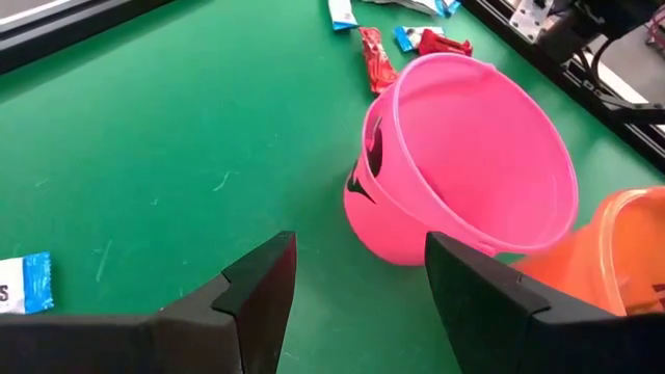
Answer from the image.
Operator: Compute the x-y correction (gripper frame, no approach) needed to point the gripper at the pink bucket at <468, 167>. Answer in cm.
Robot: right: 11.1 cm, down: 3.0 cm
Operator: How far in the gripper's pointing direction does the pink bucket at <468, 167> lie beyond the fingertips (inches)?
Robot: 7.9 in
